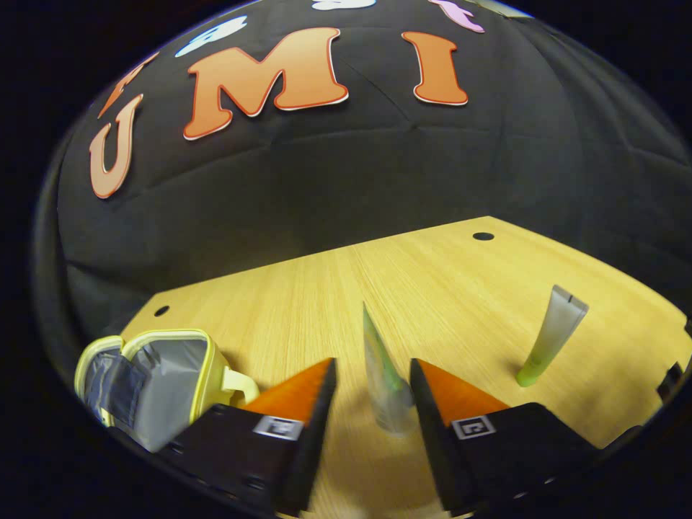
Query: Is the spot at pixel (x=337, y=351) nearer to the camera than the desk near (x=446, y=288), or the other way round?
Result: spot at pixel (x=337, y=351)
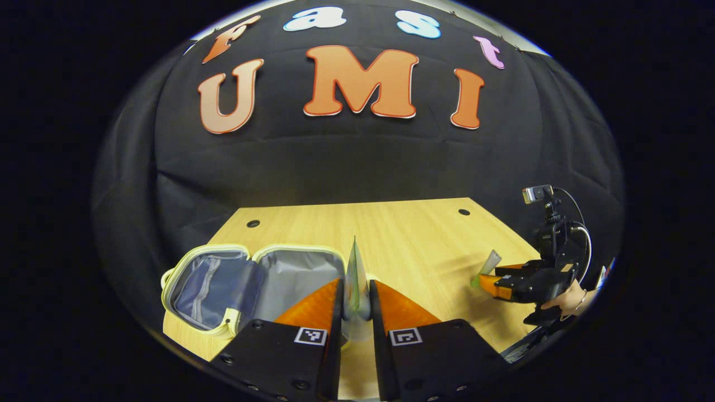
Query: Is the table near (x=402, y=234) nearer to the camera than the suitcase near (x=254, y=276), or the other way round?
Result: suitcase
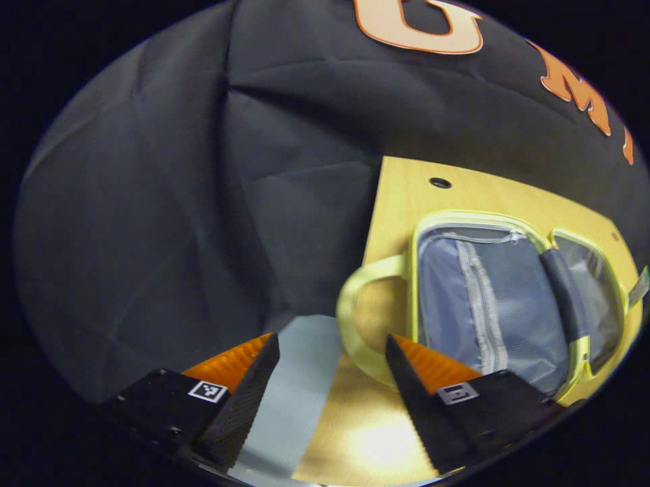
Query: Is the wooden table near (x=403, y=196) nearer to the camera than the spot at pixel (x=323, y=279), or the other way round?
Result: wooden table near (x=403, y=196)
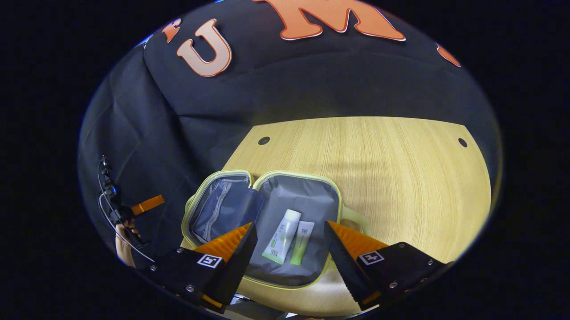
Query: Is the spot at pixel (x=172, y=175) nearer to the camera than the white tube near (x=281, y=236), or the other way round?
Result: white tube near (x=281, y=236)
